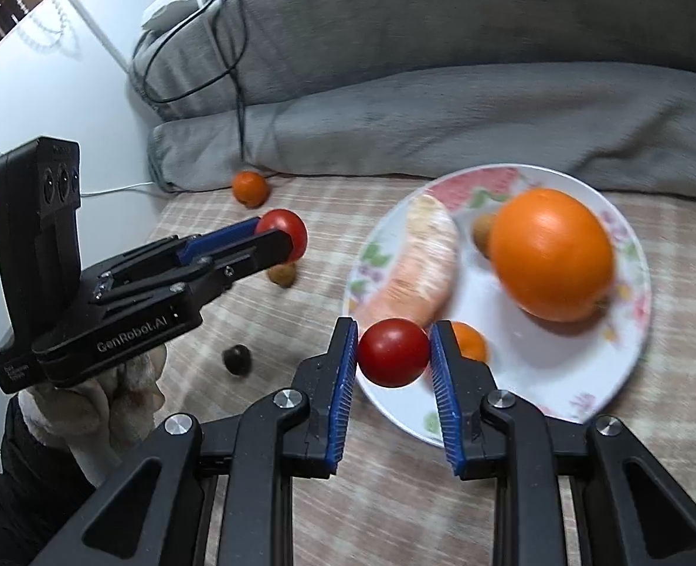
Operator: Tell me the distance from the camera to the smaller round red tomato at column 392, row 353.
A. 1.5 centimetres
B. 11.7 centimetres
C. 5.9 centimetres
D. 2.9 centimetres
Robot: B
Operator: Distance of the point at column 464, row 225 from the lens?
A. 23.3 centimetres
B. 13.3 centimetres
C. 40.8 centimetres
D. 71.6 centimetres
Robot: A
Operator: What's the depth of the pale peeled citrus wedge at column 414, row 267 in this frame?
A. 51.3 centimetres
B. 21.5 centimetres
C. 33.2 centimetres
Robot: B
Operator: Find the distance between the point at column 391, row 546 and the camera.
A. 35.7 centimetres
B. 8.1 centimetres
C. 17.0 centimetres
Robot: C
Operator: I want to know how far the smaller round red tomato at column 392, row 353 is from the point at column 542, row 304.
A. 6.3 centimetres
B. 12.5 centimetres
C. 8.9 centimetres
Robot: C
